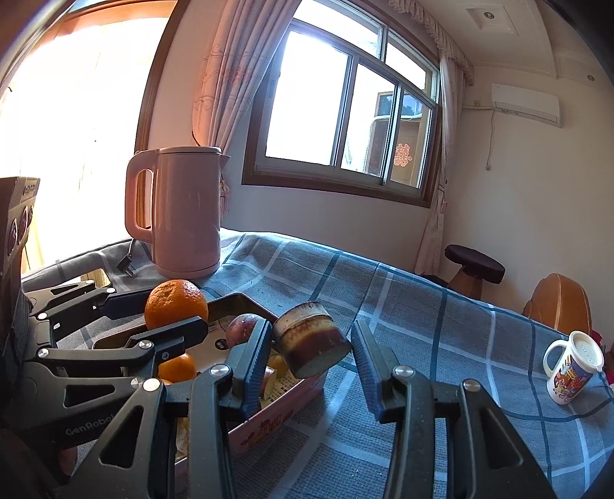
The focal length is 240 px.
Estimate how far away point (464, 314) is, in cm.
32.2
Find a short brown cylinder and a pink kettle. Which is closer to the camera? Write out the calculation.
Short brown cylinder: at (310, 342), depth ≈ 10.4 cm
Pink kettle: at (184, 233), depth ≈ 35.8 cm
Compare the depths: 10.4 < 35.8
Closer: short brown cylinder
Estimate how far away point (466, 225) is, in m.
2.014
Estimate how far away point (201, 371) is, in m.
0.210
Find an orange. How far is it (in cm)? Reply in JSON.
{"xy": [175, 300], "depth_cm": 12.9}
